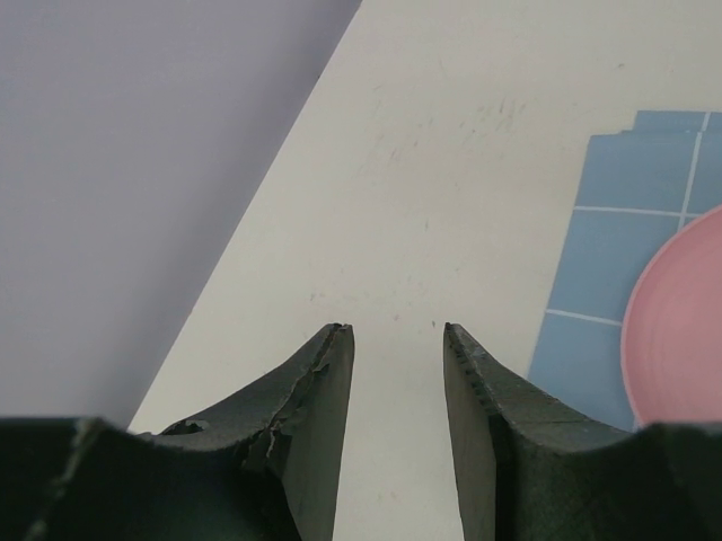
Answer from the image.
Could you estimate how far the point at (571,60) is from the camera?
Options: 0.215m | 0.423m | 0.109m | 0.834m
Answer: 0.423m
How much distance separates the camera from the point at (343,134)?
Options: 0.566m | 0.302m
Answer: 0.566m
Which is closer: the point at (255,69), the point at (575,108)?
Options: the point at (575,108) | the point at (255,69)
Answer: the point at (575,108)
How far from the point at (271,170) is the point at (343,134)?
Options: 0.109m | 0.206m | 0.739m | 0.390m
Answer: 0.109m
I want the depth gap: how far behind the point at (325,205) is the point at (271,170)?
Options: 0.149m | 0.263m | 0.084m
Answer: 0.084m
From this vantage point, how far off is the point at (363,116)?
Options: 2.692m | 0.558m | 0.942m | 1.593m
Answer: 0.558m
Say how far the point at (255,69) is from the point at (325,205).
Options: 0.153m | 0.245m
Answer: 0.245m
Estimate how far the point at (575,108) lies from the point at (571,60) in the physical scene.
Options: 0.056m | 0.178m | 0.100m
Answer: 0.056m
